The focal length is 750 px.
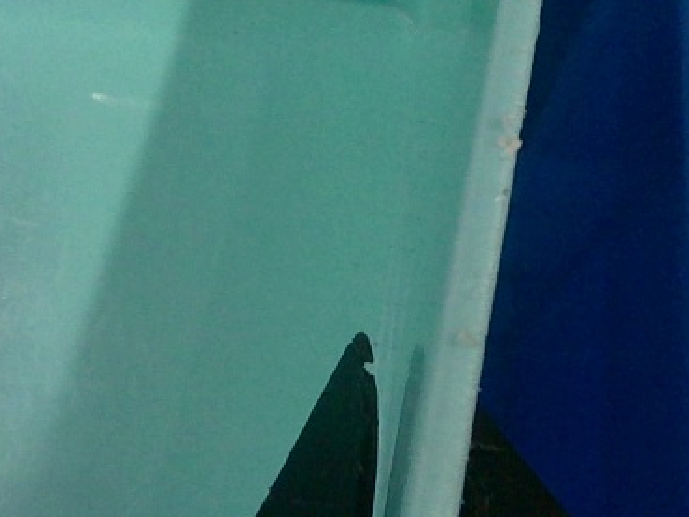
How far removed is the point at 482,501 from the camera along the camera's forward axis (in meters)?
0.07

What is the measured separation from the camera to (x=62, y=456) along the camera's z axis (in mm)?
155

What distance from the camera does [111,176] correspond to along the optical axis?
6.60 inches

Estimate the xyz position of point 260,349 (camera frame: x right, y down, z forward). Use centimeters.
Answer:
(-1.8, 1.9, 16.0)

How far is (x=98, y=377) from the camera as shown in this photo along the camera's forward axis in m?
0.16

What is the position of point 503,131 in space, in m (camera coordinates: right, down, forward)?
(0.014, -0.012, 0.067)

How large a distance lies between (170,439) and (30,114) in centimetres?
8.1

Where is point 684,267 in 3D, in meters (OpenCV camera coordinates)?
(0.069, 0.002, 0.154)

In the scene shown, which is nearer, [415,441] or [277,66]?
[415,441]

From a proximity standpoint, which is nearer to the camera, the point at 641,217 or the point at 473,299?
the point at 473,299

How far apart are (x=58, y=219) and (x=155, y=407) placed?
0.05m

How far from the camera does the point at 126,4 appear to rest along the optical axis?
17.5 cm

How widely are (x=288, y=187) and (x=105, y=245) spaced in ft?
0.14

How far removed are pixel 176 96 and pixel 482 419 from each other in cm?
11.7

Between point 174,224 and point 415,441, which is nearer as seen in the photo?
point 415,441

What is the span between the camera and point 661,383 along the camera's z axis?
0.513 ft

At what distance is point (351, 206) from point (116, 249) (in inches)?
2.08

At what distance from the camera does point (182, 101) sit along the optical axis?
172mm

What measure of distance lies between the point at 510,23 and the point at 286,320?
10.3 centimetres

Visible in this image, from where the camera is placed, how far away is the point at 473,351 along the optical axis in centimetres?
7.2

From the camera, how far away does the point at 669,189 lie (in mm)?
165
